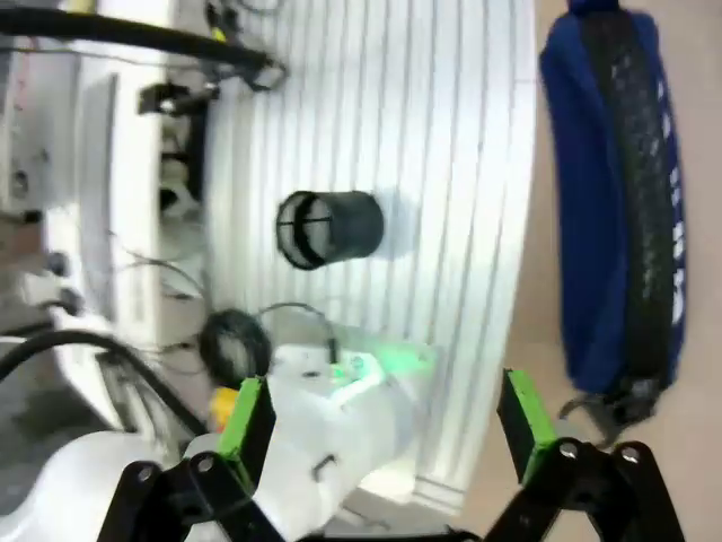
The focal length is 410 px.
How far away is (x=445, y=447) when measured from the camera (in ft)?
1.55

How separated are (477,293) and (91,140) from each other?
2.300 feet

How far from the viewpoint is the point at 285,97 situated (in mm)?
514

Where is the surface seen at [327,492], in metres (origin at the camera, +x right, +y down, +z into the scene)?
(-0.032, 0.201, 0.355)

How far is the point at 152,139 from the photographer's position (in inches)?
20.48

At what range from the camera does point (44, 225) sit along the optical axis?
0.82 meters

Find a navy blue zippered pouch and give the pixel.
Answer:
(615,203)

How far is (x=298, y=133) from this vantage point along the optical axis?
512mm

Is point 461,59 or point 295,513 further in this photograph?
point 461,59

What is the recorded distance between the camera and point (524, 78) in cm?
36.0

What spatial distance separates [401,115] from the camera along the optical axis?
1.431ft

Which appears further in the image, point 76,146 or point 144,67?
point 76,146

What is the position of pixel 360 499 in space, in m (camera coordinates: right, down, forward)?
(-0.002, 0.333, 0.566)

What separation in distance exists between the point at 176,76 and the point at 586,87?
56.1 centimetres

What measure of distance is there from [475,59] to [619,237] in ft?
0.98

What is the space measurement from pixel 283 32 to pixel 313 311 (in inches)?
15.53

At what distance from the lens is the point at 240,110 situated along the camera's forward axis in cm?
55.8

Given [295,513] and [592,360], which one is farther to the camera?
[295,513]
